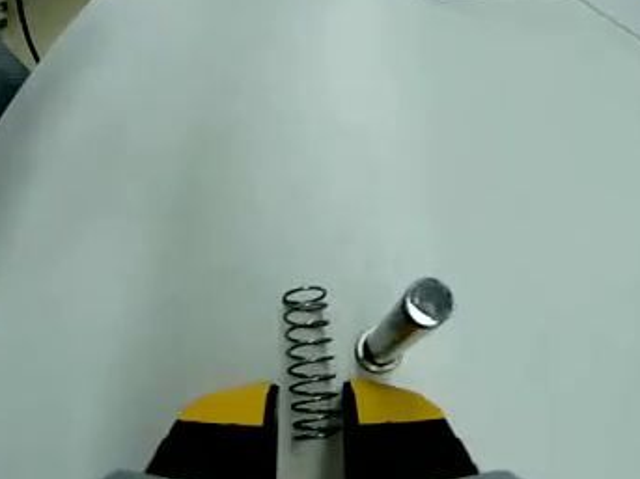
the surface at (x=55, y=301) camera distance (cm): 13.4
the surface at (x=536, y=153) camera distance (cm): 18.3
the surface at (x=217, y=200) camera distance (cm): 16.0
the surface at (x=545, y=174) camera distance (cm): 17.7
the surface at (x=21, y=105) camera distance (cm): 18.4
